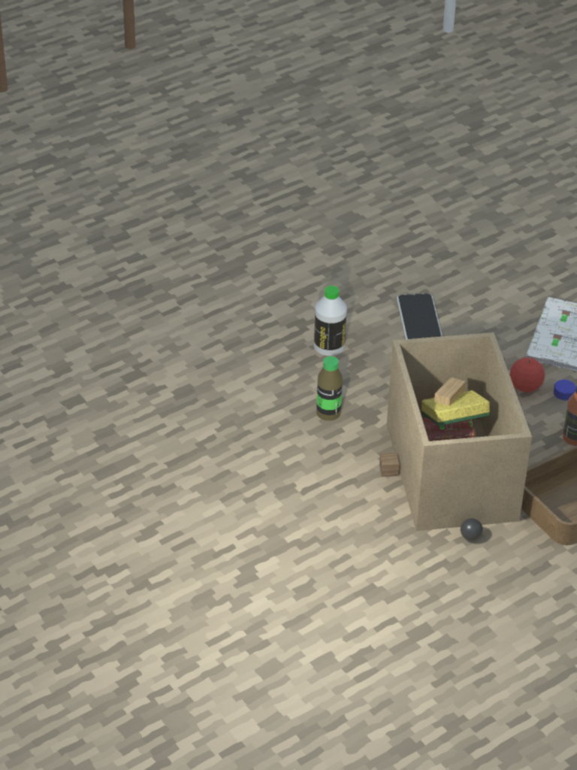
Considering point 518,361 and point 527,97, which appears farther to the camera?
point 527,97

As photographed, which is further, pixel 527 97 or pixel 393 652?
pixel 527 97

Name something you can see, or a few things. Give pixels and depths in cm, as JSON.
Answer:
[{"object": "phone", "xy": [418, 316], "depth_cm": 382.6}, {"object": "cylinder", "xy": [564, 389], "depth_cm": 363.5}]

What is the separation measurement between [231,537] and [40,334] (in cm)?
72.0

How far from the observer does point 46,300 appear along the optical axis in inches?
151.80

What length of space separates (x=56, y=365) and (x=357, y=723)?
1099 mm

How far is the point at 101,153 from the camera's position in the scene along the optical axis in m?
4.29

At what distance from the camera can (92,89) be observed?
4.50 metres

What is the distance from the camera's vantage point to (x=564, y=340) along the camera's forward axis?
12.362 feet

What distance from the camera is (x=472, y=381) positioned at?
351.9 centimetres

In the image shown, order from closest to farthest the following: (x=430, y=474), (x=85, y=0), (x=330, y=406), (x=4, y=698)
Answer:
1. (x=4, y=698)
2. (x=430, y=474)
3. (x=330, y=406)
4. (x=85, y=0)

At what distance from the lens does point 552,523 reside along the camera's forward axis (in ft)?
10.90

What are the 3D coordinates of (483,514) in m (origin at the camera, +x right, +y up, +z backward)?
(0.368, -0.245, -3.351)

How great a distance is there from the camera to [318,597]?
126.89 inches

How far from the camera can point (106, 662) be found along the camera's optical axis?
309.9cm

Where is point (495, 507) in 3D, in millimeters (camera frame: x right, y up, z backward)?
(390, -231, -3343)

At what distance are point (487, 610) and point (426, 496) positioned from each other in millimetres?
243

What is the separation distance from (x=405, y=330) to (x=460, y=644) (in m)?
0.87
